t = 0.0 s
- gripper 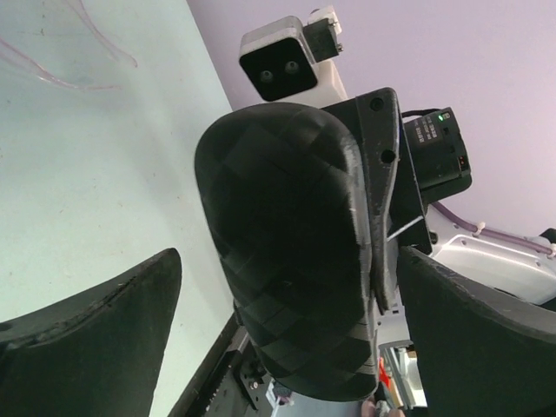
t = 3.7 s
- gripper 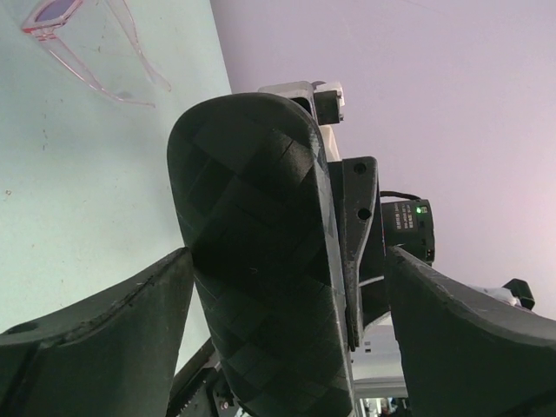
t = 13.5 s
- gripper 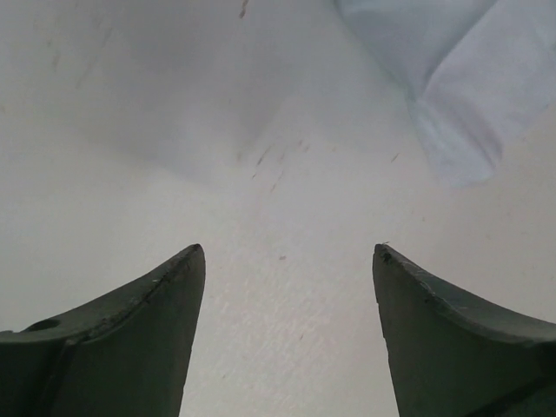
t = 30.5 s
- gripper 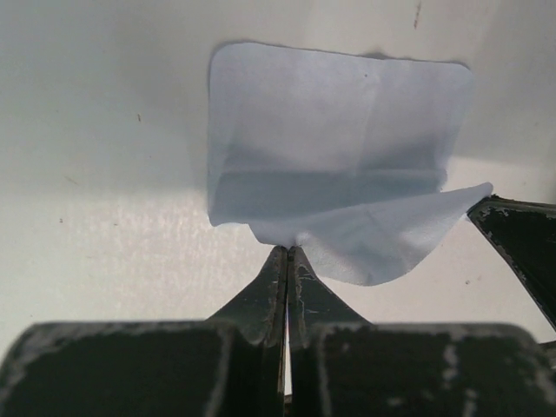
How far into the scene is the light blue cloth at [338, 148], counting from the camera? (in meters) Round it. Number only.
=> 0.18
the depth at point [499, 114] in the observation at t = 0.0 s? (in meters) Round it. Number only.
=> 0.66
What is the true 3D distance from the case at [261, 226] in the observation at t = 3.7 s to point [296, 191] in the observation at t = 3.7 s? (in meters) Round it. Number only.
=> 0.02
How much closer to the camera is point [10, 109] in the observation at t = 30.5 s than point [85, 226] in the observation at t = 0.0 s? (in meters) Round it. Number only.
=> 0.23
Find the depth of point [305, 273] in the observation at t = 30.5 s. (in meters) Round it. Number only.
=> 0.11
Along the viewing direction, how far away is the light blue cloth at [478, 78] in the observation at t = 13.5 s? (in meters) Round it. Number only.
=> 0.17
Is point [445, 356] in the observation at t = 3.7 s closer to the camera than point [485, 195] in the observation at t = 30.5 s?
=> Yes.
